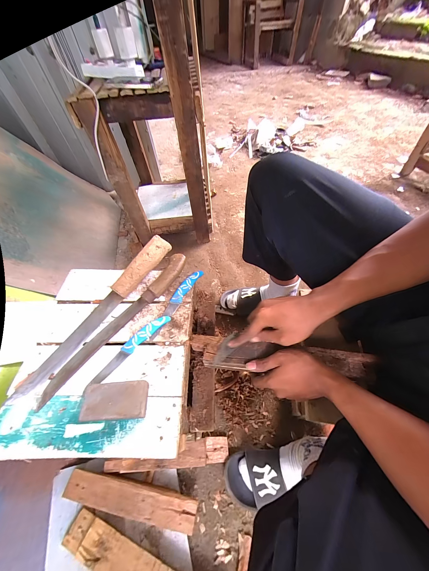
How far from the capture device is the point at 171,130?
6.288ft

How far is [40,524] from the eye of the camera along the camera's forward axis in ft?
1.47

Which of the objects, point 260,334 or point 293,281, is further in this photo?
point 293,281

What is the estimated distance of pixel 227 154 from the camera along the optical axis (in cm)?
175.7

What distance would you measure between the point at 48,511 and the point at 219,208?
4.237 ft

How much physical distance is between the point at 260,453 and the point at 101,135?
947mm

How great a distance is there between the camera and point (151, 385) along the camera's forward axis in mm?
338

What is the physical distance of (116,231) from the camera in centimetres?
109.0

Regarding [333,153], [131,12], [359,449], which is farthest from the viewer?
[333,153]

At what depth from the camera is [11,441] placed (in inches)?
11.89

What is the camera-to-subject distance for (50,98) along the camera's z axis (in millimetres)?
857

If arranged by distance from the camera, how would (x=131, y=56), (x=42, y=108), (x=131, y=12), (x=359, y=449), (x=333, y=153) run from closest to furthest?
(x=359, y=449) < (x=131, y=56) < (x=42, y=108) < (x=131, y=12) < (x=333, y=153)

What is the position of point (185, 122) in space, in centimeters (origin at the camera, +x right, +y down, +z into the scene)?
(-8.4, -47.8, 61.0)

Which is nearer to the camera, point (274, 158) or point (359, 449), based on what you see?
point (359, 449)

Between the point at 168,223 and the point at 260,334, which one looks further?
the point at 168,223

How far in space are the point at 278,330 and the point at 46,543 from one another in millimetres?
668

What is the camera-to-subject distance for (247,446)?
1.829ft

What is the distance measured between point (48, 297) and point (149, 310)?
0.51 meters

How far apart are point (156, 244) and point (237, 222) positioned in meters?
0.77

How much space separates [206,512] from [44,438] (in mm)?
437

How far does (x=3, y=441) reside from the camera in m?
0.30

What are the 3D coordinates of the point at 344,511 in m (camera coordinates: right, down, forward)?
(0.125, 0.216, 0.199)

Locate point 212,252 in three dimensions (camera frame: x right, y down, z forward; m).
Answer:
(-0.011, -0.159, 0.990)
